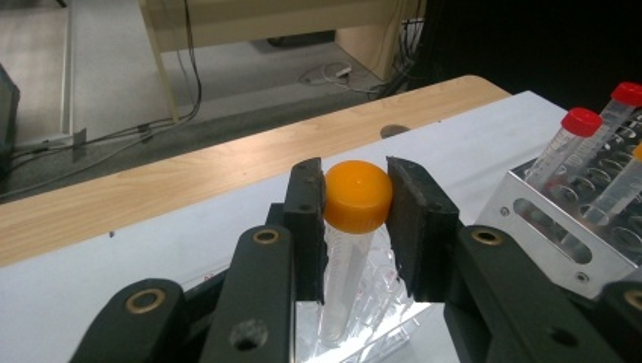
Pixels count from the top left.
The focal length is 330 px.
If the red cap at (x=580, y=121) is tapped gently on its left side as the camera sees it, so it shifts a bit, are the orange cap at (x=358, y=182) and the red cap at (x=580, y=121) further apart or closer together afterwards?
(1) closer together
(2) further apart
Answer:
2
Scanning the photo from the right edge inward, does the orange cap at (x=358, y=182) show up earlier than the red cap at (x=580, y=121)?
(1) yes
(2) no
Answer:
2
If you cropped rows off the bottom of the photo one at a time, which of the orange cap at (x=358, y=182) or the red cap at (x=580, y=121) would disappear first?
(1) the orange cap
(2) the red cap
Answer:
1
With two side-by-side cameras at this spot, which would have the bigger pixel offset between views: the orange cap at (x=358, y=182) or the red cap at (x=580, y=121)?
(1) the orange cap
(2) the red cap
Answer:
1
